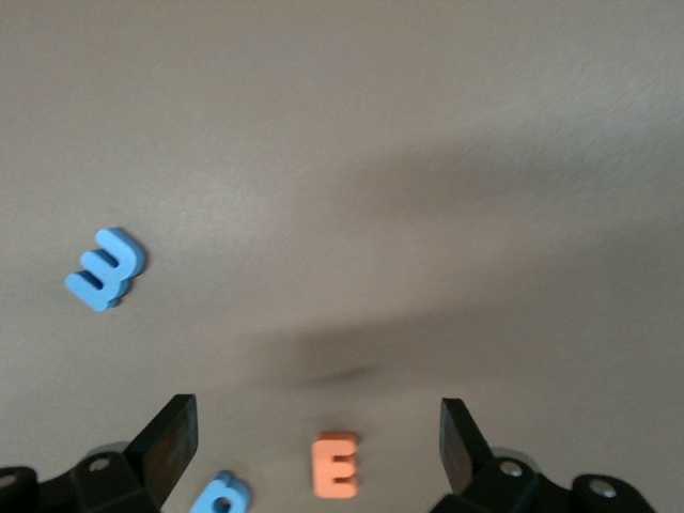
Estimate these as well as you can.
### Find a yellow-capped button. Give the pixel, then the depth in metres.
This photo doesn't show any yellow-capped button.

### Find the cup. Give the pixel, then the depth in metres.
I can't see the cup here.

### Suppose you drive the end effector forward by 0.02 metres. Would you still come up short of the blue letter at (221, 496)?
yes

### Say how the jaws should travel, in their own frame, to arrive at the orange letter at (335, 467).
right: 0.005 metres, down: 0.043 metres, forward: 0.035 metres

